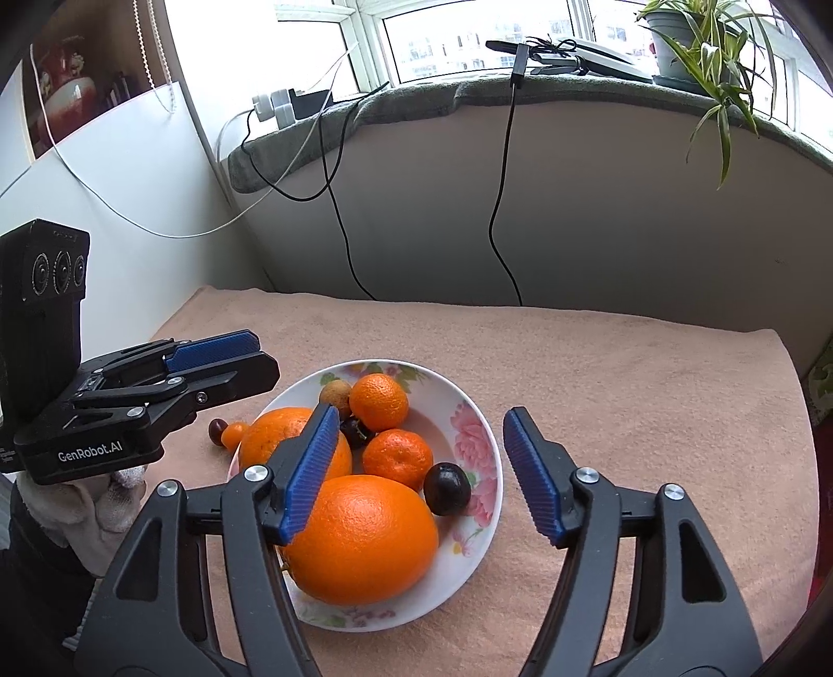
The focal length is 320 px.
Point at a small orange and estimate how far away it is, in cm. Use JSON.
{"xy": [377, 398], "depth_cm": 18.1}
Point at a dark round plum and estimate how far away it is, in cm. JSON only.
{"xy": [446, 487], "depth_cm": 14.1}
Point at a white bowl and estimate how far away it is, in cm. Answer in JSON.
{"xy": [443, 414], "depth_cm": 19.1}
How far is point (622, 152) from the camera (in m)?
0.245
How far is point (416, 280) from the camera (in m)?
0.463
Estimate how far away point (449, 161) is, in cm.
32.6
